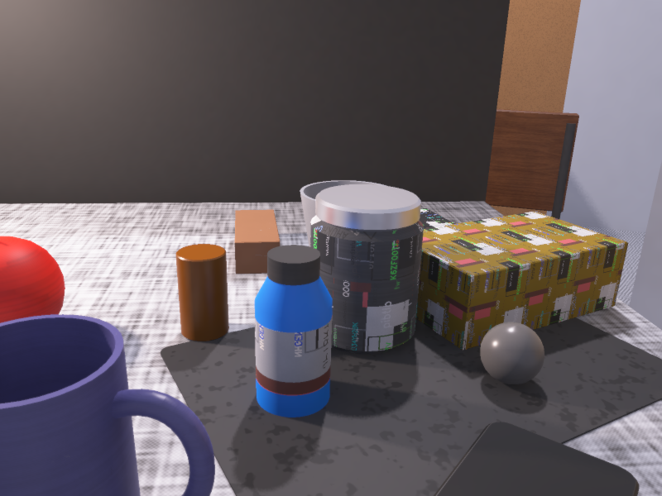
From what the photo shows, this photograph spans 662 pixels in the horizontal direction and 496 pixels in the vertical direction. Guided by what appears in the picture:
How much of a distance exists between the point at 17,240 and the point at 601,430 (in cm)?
39.5

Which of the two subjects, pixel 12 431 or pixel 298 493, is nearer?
pixel 12 431

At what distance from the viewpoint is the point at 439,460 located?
302 millimetres

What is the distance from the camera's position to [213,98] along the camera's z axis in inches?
29.46

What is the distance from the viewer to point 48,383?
0.254 meters

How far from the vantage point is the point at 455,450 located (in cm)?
31.0

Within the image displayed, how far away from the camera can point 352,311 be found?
387 millimetres

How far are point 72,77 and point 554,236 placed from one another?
23.71 inches

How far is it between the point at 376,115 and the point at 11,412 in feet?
2.163

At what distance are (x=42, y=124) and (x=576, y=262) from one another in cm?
65.4

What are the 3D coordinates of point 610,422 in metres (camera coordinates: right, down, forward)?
(0.166, 0.103, 0.339)

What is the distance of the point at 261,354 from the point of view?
0.329 metres

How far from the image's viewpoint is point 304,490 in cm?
28.0

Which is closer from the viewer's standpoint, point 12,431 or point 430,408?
point 12,431

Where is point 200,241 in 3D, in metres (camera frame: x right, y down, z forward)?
(-0.141, -0.007, 0.621)

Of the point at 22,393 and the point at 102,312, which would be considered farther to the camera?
the point at 102,312

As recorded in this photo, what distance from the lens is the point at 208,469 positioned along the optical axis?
0.220 m
